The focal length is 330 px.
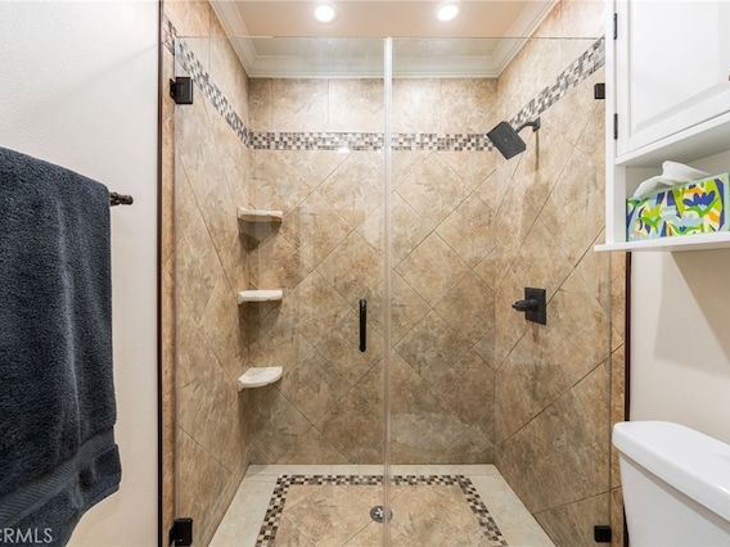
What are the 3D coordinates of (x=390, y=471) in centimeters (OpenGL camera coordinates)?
(11, -89, -149)

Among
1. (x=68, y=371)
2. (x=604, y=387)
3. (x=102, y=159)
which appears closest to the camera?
(x=68, y=371)

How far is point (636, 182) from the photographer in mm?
934

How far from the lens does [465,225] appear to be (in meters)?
1.49

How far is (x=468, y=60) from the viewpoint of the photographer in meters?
1.50

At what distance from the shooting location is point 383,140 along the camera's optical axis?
147 cm

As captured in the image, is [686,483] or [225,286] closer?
[686,483]

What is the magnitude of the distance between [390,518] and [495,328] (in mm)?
934

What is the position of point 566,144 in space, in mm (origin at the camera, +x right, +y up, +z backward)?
(827, 531, -1349)

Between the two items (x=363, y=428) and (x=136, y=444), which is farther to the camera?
(x=363, y=428)

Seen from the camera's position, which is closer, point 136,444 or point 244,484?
point 136,444

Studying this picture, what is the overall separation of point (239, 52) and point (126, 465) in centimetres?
164

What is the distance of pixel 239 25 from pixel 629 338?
87.4 inches

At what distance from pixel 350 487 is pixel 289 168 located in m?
1.46

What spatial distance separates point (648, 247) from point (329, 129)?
4.04ft

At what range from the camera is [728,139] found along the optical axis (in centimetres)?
77

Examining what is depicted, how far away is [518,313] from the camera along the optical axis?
1.47m

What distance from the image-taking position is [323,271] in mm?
1501

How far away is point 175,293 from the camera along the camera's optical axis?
126 cm

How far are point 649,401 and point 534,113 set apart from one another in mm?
1201

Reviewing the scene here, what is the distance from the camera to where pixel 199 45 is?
135 centimetres

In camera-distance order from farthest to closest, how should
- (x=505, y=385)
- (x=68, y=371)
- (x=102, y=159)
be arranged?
(x=505, y=385) → (x=102, y=159) → (x=68, y=371)

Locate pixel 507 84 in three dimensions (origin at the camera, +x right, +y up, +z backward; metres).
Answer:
(0.65, 0.87, -1.51)
